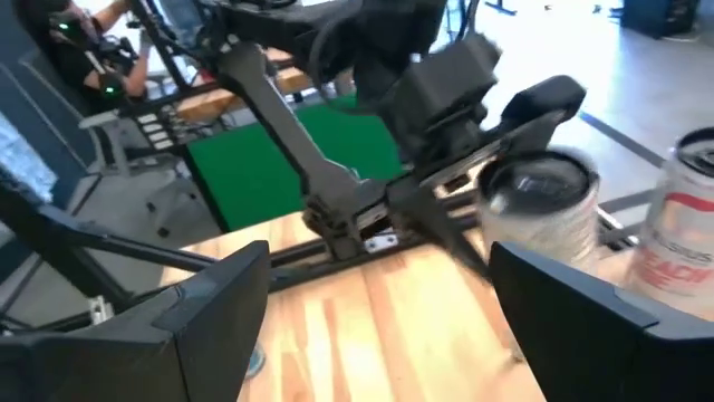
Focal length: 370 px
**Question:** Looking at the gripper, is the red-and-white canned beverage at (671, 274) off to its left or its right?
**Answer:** right

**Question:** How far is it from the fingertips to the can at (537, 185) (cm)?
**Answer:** ~11.8 cm

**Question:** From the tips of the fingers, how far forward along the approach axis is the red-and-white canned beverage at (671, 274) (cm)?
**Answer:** ~11.3 cm

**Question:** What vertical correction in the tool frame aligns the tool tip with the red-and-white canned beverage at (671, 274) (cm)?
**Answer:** 7.6 cm down

